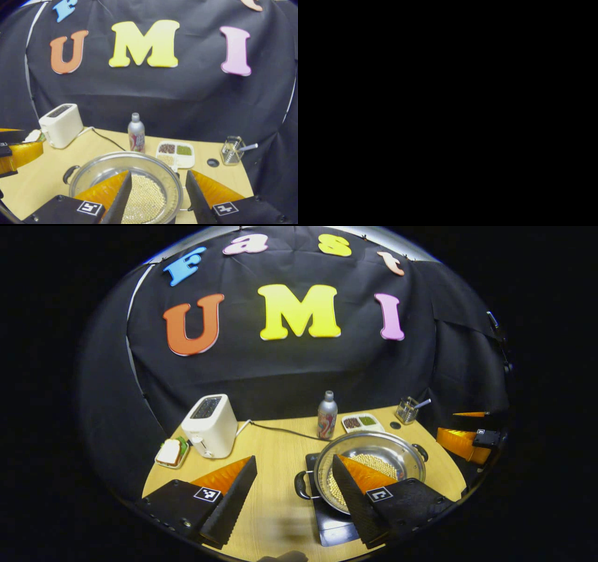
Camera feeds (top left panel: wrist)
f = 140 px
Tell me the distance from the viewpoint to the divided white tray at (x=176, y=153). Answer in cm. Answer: 52.8 centimeters
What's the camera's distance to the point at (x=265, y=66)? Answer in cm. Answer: 45.4 centimeters
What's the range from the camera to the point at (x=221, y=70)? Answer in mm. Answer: 533 millimeters
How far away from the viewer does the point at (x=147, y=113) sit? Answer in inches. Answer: 27.4 inches
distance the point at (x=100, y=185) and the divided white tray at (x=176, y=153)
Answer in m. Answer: 0.467 meters
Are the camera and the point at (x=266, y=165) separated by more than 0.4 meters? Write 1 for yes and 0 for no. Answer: 1
